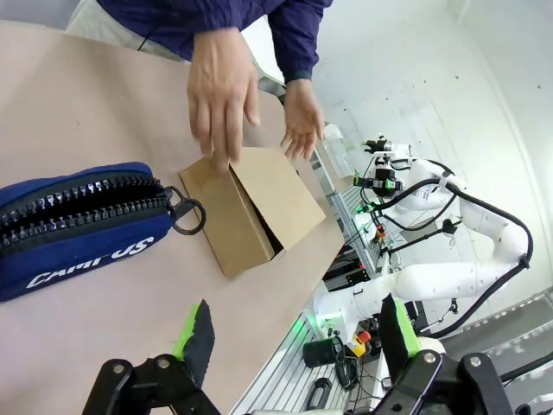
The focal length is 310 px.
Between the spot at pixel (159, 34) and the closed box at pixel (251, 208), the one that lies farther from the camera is the spot at pixel (159, 34).
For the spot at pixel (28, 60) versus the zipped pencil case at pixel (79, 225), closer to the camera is the zipped pencil case at pixel (79, 225).
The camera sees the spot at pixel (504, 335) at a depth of 269.7 cm.
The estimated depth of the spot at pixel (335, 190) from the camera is 197.1 cm.
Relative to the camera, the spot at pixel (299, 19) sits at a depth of 62.9 cm.
